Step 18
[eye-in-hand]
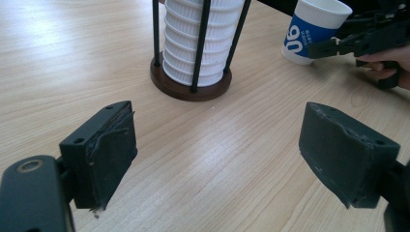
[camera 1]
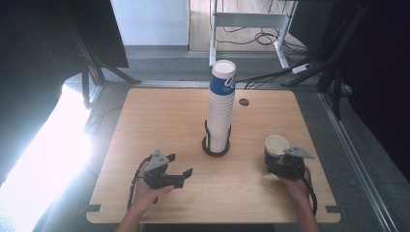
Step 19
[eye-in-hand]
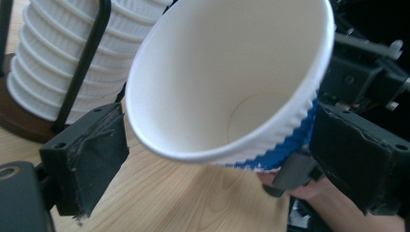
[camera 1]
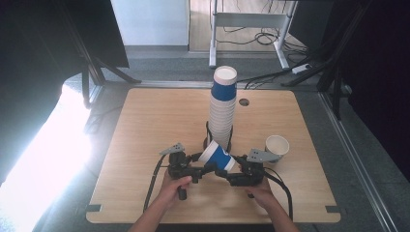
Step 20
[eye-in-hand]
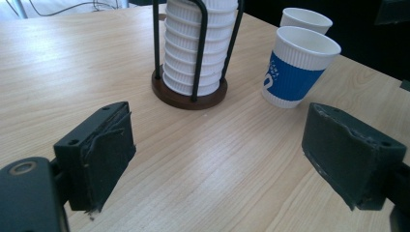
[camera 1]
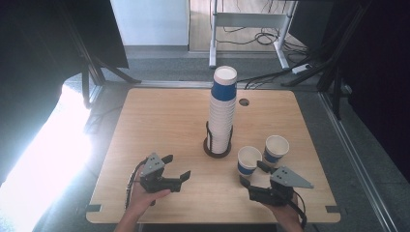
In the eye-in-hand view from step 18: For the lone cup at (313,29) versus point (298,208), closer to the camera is point (298,208).
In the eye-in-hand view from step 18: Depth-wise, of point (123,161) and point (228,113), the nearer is point (123,161).
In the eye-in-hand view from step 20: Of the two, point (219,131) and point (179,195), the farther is point (219,131).
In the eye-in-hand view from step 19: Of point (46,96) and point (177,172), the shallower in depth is point (46,96).
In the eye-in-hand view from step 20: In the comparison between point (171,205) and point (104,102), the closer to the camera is point (171,205).
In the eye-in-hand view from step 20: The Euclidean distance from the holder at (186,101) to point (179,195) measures 12 cm.
